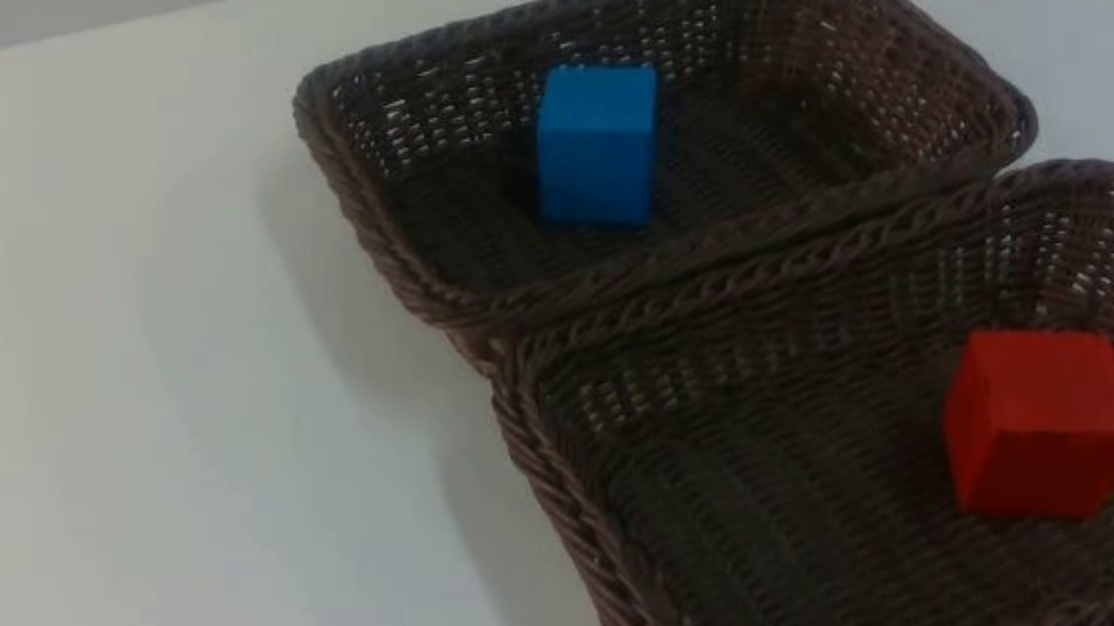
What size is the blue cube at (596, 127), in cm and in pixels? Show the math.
Real size ≈ 6.9 cm
Opposite edges: (596, 68), (596, 224)
Size in pixels = 224 − 68 = 156 px
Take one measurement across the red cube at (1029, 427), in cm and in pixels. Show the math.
Real size ≈ 6.8 cm
Opposite edges: (1029, 331), (1029, 515)
Size in pixels = 515 − 331 = 184 px
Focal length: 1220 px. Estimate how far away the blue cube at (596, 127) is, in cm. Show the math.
Distance from the camera = focal length × real size ÷ size in pixels = 1220 × 6.9 ÷ 156 = 54.0 cm
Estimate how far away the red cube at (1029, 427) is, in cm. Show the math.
Distance from the camera = focal length × real size ÷ size in pixels = 1220 × 6.8 ÷ 184 = 45.1 cm
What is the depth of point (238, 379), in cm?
53.7
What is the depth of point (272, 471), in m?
0.503
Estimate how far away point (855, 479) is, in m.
0.477
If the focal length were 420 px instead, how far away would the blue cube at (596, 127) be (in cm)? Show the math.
Distance from the camera = focal length × real size ÷ size in pixels = 420 × 6.9 ÷ 156 = 18.6 cm
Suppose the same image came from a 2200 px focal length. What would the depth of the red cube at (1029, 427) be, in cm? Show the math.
Distance from the camera = focal length × real size ÷ size in pixels = 2200 × 6.8 ÷ 184 = 81.3 cm
